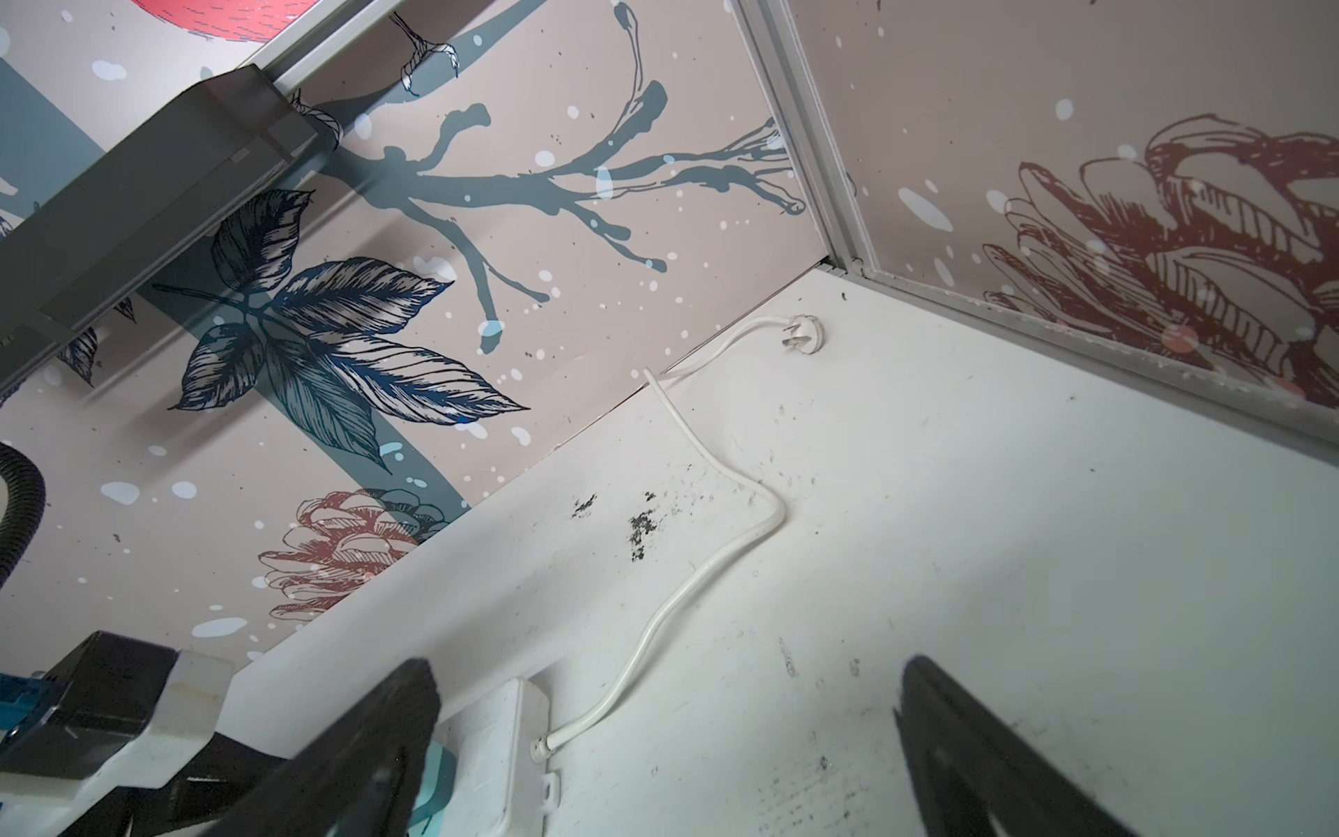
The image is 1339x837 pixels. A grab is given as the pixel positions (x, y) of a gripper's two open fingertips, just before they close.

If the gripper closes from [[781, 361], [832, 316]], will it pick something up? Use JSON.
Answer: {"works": true}

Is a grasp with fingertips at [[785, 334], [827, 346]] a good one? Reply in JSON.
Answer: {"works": true}

